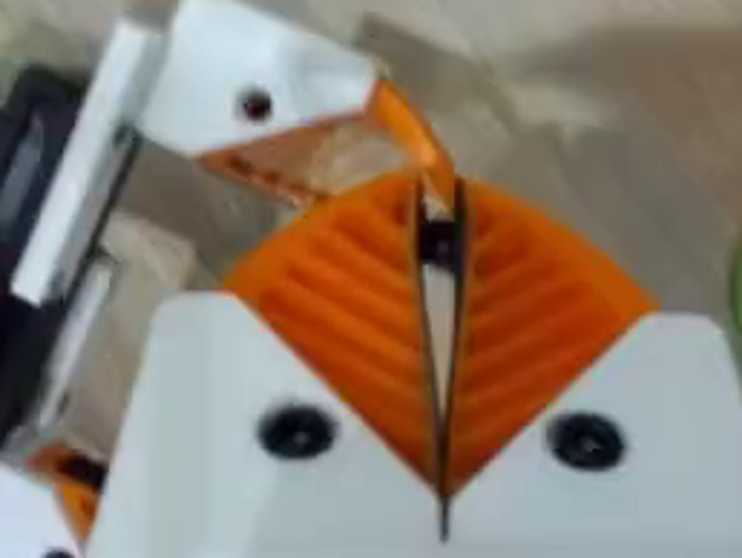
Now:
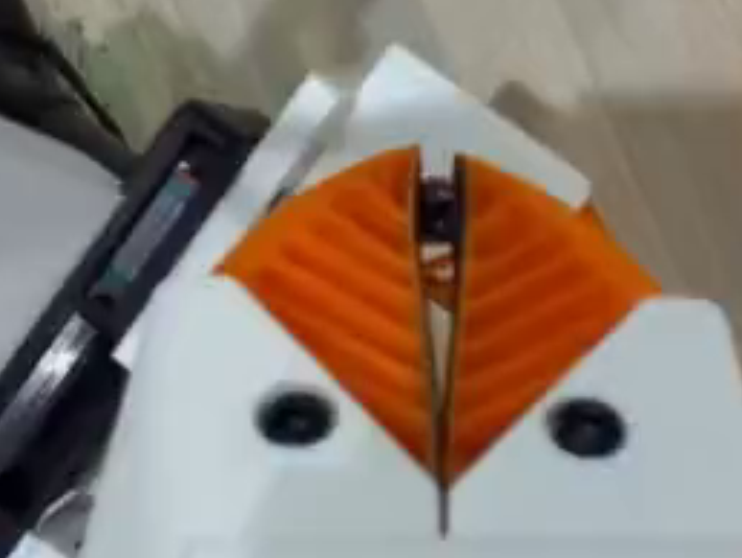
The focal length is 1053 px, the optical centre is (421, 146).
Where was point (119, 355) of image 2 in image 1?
[3, 288]
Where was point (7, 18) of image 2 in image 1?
out of view
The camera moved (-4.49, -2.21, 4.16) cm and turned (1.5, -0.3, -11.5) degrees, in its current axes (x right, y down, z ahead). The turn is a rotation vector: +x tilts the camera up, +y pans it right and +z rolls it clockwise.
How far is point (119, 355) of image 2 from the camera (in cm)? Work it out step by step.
In image 1: (3, 288)
Lens distortion: small
Corrected for the turn = (3, 288) rotated by (-1.5, 0.3, 11.5) degrees = (-15, 230)
Shift in x = -15 - 119 = -134 px
Pixels from centre = -15 - 421 = -436 px
Depth = (focal length · move right - pixels from centre · move ahead) / shift = (1053 · (-4.49) - (-436) · 4.16) / (-134) = (-4727.97 - (-1813.76)) / (-134) = -2914.21 / (-134) = 21.7 cm
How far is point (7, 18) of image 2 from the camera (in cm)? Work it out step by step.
In image 1: out of view, so can't triangulate
Depth by eye ≈ 42.5 cm
